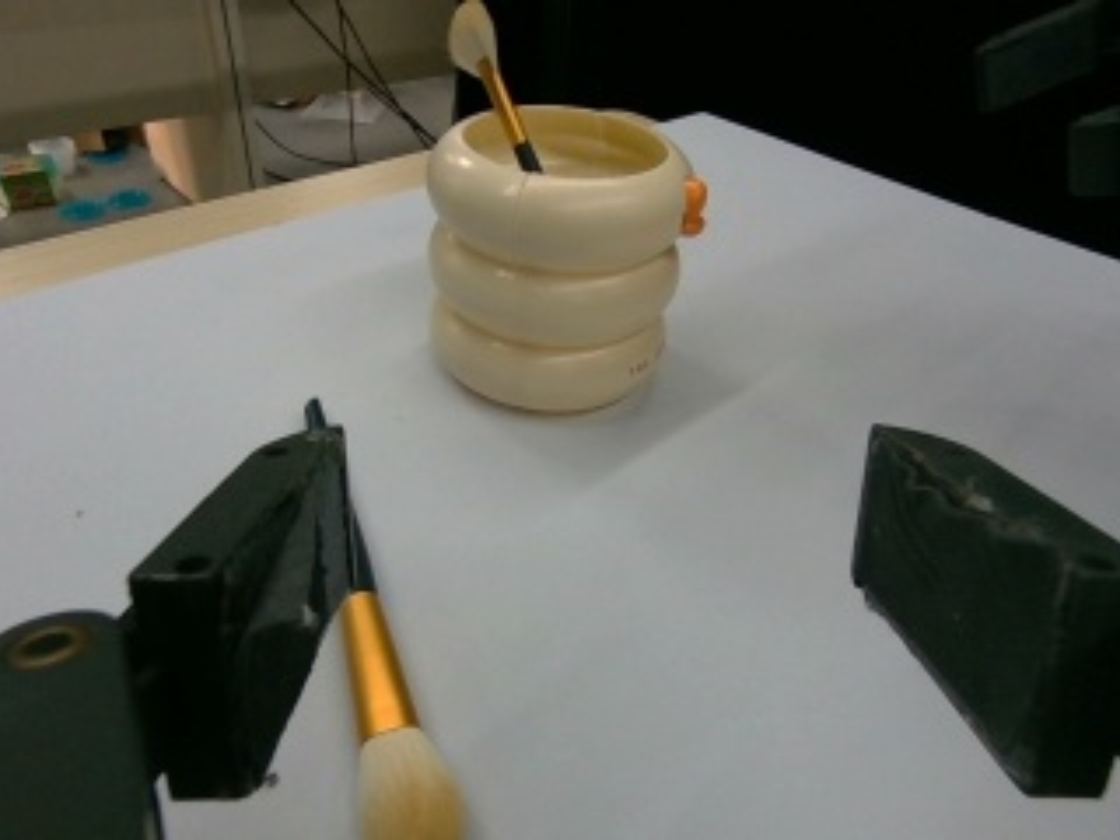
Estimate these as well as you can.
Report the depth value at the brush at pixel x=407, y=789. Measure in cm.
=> 18.0
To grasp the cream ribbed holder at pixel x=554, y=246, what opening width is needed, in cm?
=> 9.5
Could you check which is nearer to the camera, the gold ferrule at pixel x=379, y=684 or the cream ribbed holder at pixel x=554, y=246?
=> gold ferrule
